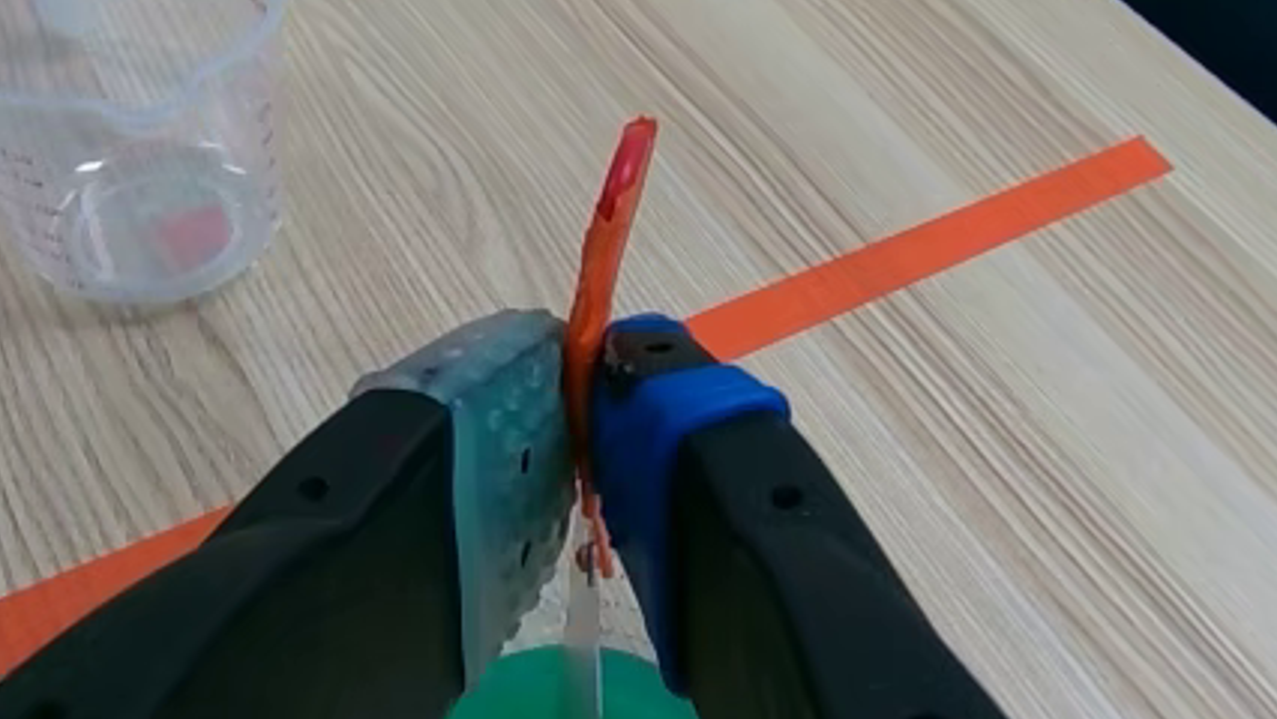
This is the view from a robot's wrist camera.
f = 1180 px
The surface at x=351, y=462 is 19.2 centimeters above the table.
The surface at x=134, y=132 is 7.8 centimeters above the table.
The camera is 27.4 centimeters above the table.
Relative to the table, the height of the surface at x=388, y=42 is 0.0 centimeters.
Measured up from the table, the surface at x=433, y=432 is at 18.9 centimeters.
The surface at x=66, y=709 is 20.7 centimeters above the table.
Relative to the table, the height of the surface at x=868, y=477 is 0.0 centimeters.
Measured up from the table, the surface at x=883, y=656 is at 20.9 centimeters.
